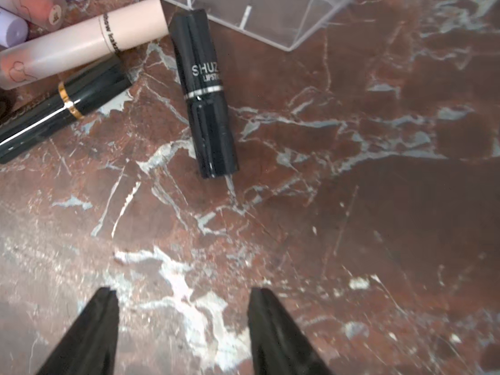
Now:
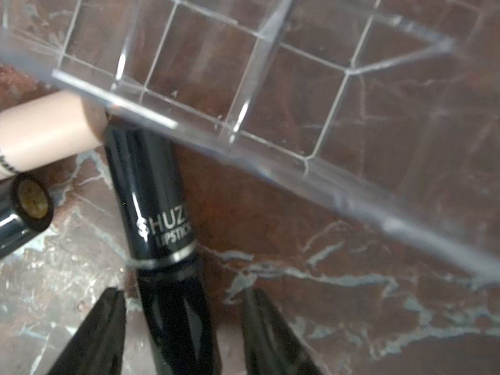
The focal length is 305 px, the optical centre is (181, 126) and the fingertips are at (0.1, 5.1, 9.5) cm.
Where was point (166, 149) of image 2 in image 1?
[208, 27]
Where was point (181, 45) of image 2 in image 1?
out of view
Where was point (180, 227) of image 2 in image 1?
[215, 73]
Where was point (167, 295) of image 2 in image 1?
[207, 111]
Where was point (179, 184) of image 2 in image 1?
[214, 51]
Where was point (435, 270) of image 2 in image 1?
[369, 115]
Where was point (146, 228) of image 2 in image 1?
[197, 71]
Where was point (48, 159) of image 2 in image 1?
[137, 42]
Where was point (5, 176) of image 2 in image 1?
[109, 51]
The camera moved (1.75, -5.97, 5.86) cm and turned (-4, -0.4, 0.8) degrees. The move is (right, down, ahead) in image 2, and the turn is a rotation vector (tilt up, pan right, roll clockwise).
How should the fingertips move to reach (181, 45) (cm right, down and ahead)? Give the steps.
In image 1: out of view, so can't triangulate
Depth by eye ≈ 9.7 cm
Right of the camera ≈ 0.0 cm
Down from the camera ≈ -2.4 cm
Offset = (right, down, depth) − fingertips = (0.0, -2.4, 9.7) − (0.1, 5.1, 9.5) = (-0.1, -7.5, 0.2) cm
If I closed now, would that point be between the fingertips? no
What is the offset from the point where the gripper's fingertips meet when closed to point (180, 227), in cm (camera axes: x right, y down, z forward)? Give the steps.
In image 1: (215, 73)
Lens distortion: small
With the camera's turn undone = (215, 73) rotated by (4, 0.4, -0.8) degrees = (217, 50)
Shift in y = 50 − 227 = -177 px
Pixels from centre = 50 − 126 = -76 px
Depth = (focal length × move down − pixels from centre × move ahead) ÷ shift = (305 × (-5.97) − (-76) × 5.86) ÷ (-177) = (-1820.85 − (-445.36)) ÷ (-177) = -1375.49 ÷ (-177) = 7.8 cm
Right of the camera ≈ 0.0 cm
Down from the camera ≈ 2.4 cm
Offset = (right, down, depth) − fingertips = (0.0, 2.4, 7.8) − (0.1, 5.1, 9.5) = (-0.1, -2.7, -1.7) cm
If I closed now, would that point be between the fingertips? no
